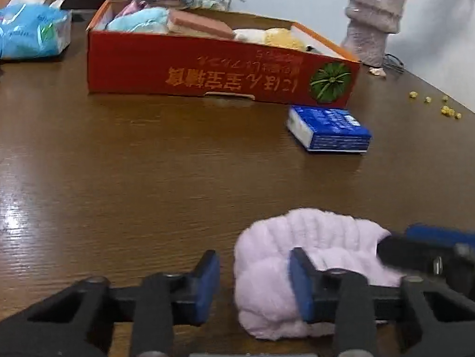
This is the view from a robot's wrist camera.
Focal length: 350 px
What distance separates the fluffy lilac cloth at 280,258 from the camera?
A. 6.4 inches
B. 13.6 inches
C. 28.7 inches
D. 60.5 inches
A
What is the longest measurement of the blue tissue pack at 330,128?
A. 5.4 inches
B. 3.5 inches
B
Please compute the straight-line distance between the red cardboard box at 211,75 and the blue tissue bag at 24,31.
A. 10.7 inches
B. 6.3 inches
A
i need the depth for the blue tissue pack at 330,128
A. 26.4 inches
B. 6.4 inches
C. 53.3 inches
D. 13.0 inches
D
